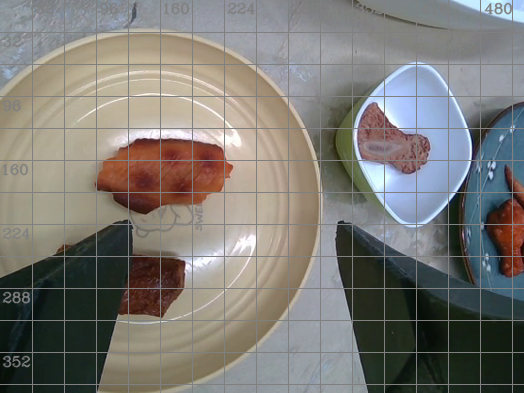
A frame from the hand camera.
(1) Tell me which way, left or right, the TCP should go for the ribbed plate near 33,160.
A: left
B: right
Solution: A
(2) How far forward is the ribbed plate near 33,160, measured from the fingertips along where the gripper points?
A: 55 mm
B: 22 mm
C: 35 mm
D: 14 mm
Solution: A
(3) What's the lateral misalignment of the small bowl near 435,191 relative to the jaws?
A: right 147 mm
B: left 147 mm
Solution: A
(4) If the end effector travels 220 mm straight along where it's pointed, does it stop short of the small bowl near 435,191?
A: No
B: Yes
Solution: A
